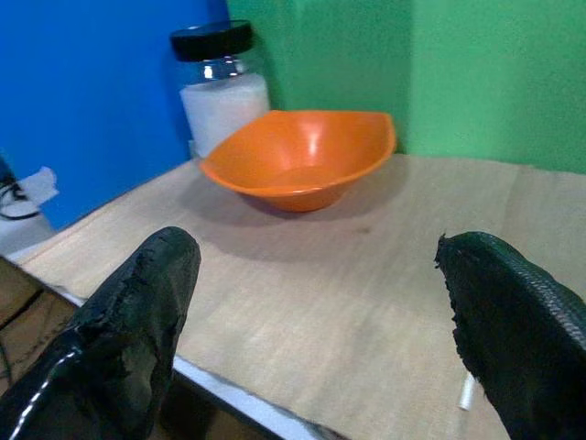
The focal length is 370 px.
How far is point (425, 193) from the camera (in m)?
0.367
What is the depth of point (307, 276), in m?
0.299
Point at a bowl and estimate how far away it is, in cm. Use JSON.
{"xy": [296, 160], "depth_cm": 44.4}
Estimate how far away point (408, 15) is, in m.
0.360
